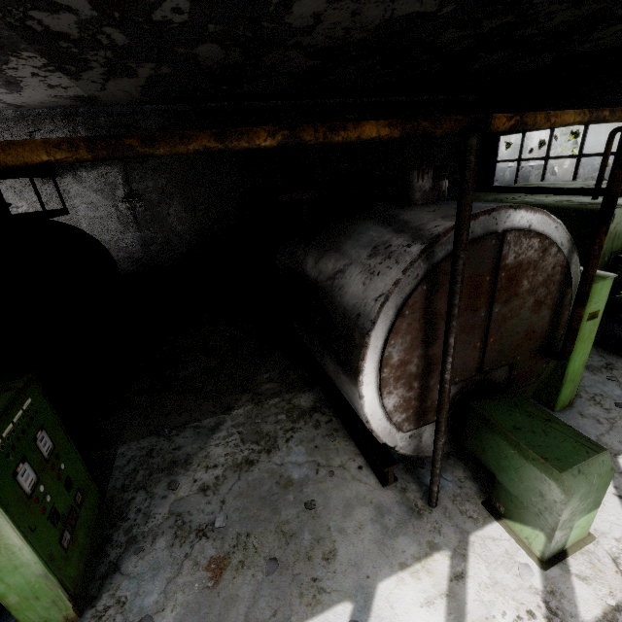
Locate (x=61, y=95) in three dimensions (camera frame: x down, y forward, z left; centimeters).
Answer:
(-628, 907, 727)

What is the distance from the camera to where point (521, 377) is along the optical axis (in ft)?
15.3

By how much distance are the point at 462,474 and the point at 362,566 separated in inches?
77.2

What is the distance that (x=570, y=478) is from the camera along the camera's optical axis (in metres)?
3.11

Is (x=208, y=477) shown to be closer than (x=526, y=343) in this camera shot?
No

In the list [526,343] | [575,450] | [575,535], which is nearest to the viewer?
[575,450]

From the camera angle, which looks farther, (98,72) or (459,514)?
(98,72)

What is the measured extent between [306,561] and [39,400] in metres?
3.66

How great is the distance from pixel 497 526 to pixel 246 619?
3.15 m

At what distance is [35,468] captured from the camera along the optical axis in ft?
10.7

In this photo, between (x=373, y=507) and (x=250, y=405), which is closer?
(x=373, y=507)

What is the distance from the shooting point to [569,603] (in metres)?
3.21

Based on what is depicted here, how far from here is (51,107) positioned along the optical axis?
10.2m

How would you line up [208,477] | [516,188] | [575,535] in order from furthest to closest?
[516,188], [208,477], [575,535]

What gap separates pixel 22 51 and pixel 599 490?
11.6 m

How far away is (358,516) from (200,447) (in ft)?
9.61

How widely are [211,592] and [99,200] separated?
12.8 metres

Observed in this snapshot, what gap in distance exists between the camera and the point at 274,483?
473 centimetres

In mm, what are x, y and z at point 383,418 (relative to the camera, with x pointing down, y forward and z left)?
(1372, 3975, -925)

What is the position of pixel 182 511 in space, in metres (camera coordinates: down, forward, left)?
(2.88, 4.47, 1.85)

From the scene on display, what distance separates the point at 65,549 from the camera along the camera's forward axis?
3.42 metres

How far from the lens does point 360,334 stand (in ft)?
11.6

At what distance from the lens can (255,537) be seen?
160 inches
